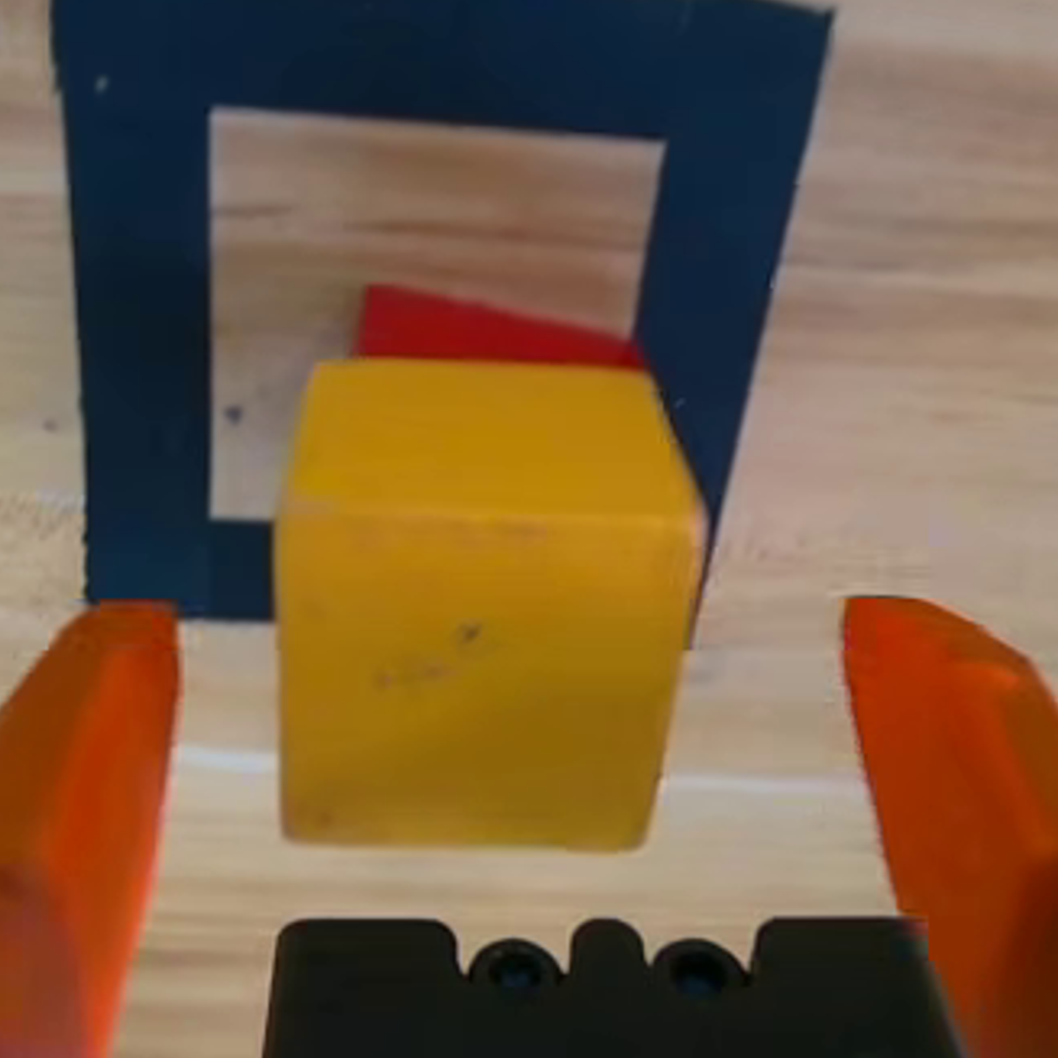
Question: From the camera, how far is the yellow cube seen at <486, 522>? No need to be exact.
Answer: 11 centimeters

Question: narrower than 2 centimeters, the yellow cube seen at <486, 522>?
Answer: no

